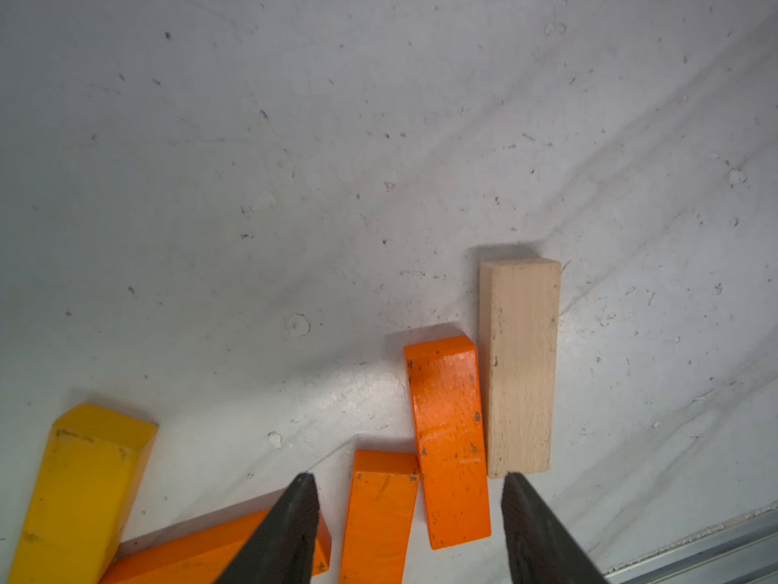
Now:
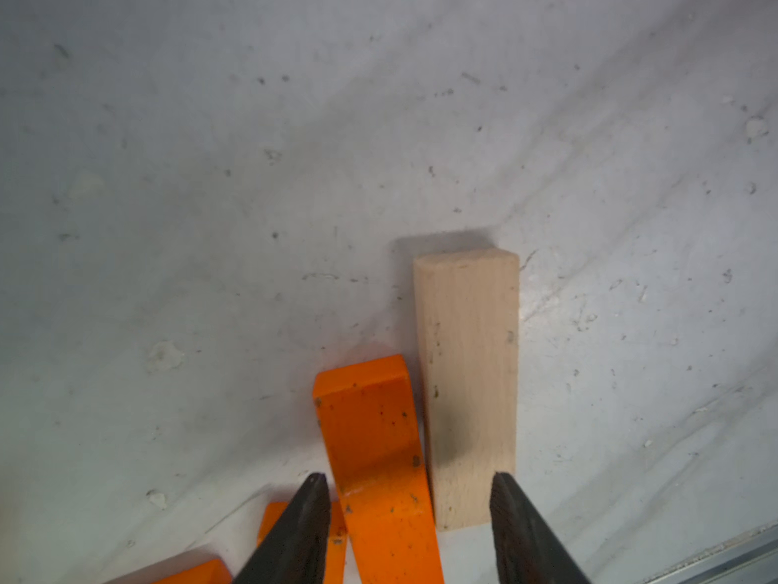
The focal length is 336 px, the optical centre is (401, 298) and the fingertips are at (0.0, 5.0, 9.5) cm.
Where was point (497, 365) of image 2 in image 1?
[542, 344]
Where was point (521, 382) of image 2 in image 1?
[557, 362]
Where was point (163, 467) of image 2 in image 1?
[282, 414]
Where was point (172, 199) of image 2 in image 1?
[318, 213]
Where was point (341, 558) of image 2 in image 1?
[414, 494]
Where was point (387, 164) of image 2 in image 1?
[466, 194]
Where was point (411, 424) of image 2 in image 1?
[475, 387]
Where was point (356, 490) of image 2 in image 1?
[431, 437]
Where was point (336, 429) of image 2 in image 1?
[420, 388]
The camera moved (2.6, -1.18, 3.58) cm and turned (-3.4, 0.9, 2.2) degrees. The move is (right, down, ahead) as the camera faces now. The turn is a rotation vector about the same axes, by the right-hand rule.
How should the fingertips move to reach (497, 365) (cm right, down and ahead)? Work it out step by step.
Same point in image 1: (542, 344)
Lens distortion: small
Without the rotation = (542, 344) rotated by (3.4, -0.9, -2.2) degrees = (536, 318)
Disparity in y = 318 - 365 = -47 px
Pixels from centre = 318 - 298 = 20 px
Depth = (focal length * move down - pixels from centre * move ahead) / disparity = (336 * (-1.18) - 20 * 3.58) / (-47) = (-396.48 - 71.6) / (-47) = -468.08 / (-47) = 10.0 cm
Right of the camera = (x - centre x) * depth / focal length = (497 - 401) * 10.0 / 336 = 2.9 cm
Down from the camera = (y - centre y) * depth / focal length = (365 - 298) * 10.0 / 336 = 2.0 cm
Offset = (right, down, depth) - fingertips = (2.9, 2.0, 10.0) - (0.0, 5.0, 9.5) = (2.9, -3.0, 0.5) cm
Between the fingers? no
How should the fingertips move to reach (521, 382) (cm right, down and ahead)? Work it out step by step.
Same point in image 1: (557, 362)
Lens distortion: small
Without the rotation = (557, 362) rotated by (3.4, -0.9, -2.2) degrees = (551, 335)
Disparity in y = 335 - 382 = -47 px
Pixels from centre = 335 - 298 = 37 px
Depth = (focal length * move down - pixels from centre * move ahead) / disparity = (336 * (-1.18) - 37 * 3.58) / (-47) = (-396.48 - 132.46) / (-47) = -528.94 / (-47) = 11.3 cm
Right of the camera ~ 4.0 cm
Down from the camera ~ 2.6 cm
Offset = (right, down, depth) - fingertips = (4.0, 2.6, 11.3) - (0.0, 5.0, 9.5) = (4.0, -2.4, 1.8) cm
Between the fingers? no
